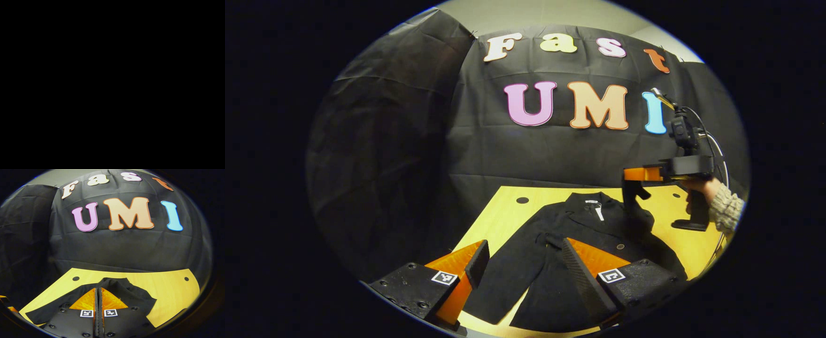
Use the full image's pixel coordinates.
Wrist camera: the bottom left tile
Seen from the camera, the spot at pixel x=84, y=312 lies at a depth of 5.2 cm.
Seen from the camera, the spot at pixel x=96, y=234 lies at a depth of 63.8 cm.
Seen from the camera, the spot at pixel x=57, y=220 lies at a depth of 68.0 cm.
Seen from the camera, the spot at pixel x=64, y=293 lies at a depth of 30.0 cm.
